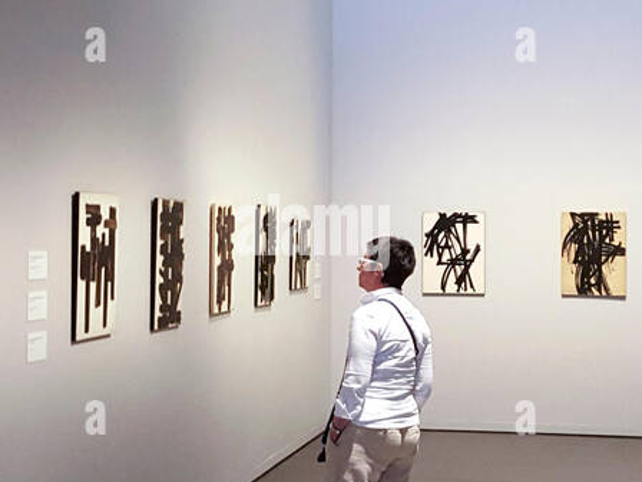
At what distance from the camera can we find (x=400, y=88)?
19799 millimetres

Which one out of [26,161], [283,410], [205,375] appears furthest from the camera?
[283,410]

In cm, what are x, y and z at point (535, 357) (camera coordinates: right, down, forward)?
(310, 169, 1934)

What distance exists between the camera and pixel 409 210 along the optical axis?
64.8ft

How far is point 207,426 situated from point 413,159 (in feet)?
25.2

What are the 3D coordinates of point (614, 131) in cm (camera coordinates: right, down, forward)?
(417, -155, 1919)

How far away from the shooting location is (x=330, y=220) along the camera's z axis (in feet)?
65.6

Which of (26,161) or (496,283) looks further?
(496,283)

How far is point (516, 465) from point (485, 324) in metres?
3.39

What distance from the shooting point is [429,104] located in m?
19.7

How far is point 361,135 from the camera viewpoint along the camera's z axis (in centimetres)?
1991

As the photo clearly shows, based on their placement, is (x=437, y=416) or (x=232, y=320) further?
(x=437, y=416)

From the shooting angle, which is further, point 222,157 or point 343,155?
point 343,155

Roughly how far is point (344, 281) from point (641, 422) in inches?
187

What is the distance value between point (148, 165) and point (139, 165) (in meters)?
0.23

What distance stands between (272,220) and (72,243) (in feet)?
22.1

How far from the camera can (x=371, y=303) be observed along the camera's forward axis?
908 cm

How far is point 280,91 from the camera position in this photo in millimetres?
16470

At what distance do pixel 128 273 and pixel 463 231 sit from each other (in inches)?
380

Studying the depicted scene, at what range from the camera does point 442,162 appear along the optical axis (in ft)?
64.6

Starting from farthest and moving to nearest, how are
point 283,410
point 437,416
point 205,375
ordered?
point 437,416 > point 283,410 > point 205,375

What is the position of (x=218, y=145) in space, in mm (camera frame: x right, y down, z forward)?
(-1021, -944, 13401)

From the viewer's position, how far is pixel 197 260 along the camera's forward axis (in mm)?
12669
